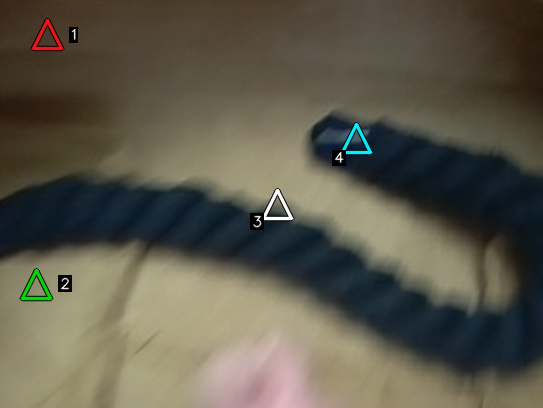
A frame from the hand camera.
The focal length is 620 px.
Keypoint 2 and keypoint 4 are 0.095 metres apart.
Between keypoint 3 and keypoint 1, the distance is 0.077 metres.
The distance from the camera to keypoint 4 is 0.168 metres.
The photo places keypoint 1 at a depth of 0.171 metres.
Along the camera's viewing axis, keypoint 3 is 0.174 metres out.
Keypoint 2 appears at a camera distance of 0.166 metres.
